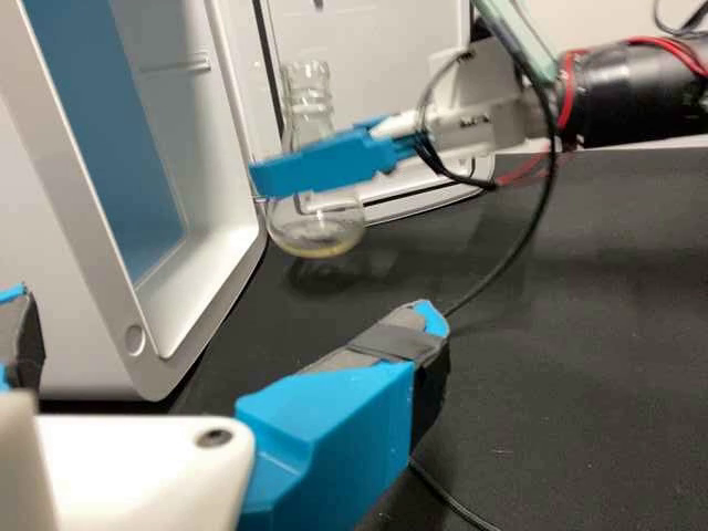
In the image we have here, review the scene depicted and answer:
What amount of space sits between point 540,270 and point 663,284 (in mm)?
83

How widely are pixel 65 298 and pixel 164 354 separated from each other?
0.255 feet

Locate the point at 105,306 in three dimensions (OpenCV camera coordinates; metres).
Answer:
(-0.131, 0.021, 0.266)

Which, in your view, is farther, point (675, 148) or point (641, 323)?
point (675, 148)

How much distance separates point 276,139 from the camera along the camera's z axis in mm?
468

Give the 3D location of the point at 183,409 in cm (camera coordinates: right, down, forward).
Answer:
(-10.7, 9.1, 31.7)

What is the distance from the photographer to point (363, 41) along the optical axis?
46.0 cm

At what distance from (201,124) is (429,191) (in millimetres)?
240

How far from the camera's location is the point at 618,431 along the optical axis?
25.7cm

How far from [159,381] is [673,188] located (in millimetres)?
501

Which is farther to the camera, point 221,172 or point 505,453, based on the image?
point 221,172

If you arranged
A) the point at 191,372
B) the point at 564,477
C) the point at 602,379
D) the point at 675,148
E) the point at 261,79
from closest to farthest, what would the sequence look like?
the point at 564,477
the point at 602,379
the point at 191,372
the point at 261,79
the point at 675,148

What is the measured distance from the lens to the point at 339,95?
1.552ft

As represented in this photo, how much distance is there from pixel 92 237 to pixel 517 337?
26.3cm

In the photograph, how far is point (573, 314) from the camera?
0.347m

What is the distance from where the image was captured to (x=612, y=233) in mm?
439

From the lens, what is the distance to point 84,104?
37.6 centimetres

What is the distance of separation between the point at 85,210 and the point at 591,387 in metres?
0.291

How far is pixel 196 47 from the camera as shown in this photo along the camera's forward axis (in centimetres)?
41.8

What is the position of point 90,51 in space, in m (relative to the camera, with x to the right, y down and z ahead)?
(-0.198, -0.164, 0.381)

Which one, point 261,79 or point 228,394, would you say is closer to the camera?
point 228,394

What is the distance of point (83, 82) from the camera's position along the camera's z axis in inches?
14.79

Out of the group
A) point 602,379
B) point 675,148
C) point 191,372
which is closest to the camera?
point 602,379
